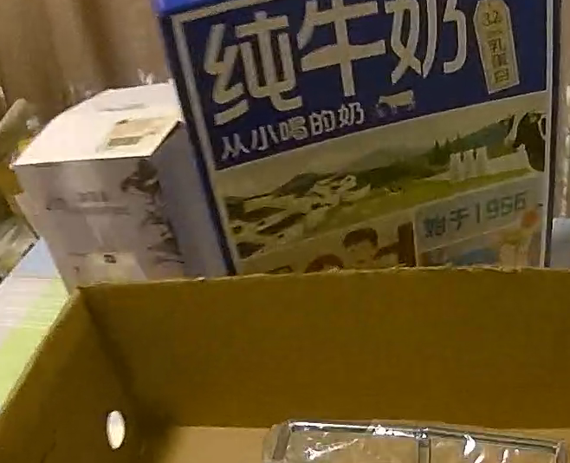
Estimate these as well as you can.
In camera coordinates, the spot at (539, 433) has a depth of 372 millimeters.
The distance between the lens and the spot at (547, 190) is 412 millimeters.
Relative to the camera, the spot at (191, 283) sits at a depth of 367 millimeters.
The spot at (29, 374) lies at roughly 334 millimeters from the camera.
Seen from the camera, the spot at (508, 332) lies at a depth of 337 millimeters.
